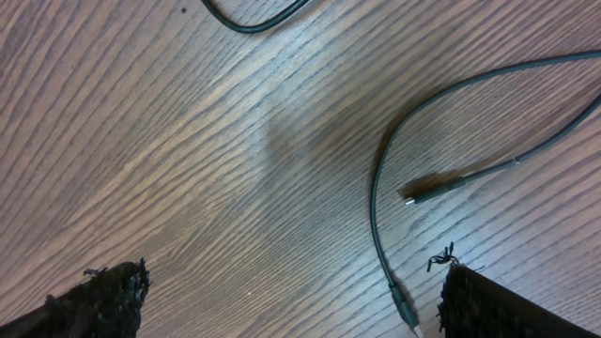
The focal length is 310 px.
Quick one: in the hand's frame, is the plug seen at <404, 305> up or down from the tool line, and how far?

Go 0.117 m down.

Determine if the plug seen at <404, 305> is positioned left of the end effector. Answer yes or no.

No.

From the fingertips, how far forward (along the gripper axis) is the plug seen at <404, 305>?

0.092 m from the fingertips.

